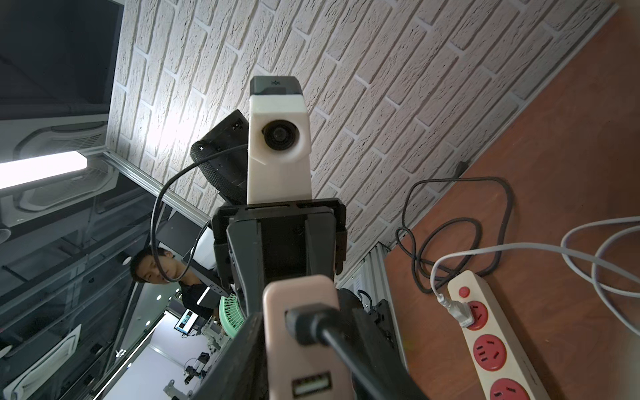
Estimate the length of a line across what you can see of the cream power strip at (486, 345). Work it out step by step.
Real size ≈ 5.6 cm
Opposite edges: (470, 354), (514, 331)
Size in the image = sqrt((514 - 470)^2 + (354 - 331)^2) = 50 px
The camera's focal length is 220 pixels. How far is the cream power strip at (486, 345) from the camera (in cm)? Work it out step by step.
Depth = focal length * real size / size in the image = 220 * 5.6 / 50 = 24.6 cm
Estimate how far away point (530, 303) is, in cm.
27.2
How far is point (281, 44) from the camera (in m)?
0.55
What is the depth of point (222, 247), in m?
0.19
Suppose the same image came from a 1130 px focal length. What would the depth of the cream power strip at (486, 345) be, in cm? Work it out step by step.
Depth = focal length * real size / size in the image = 1130 * 5.6 / 50 = 126.6 cm
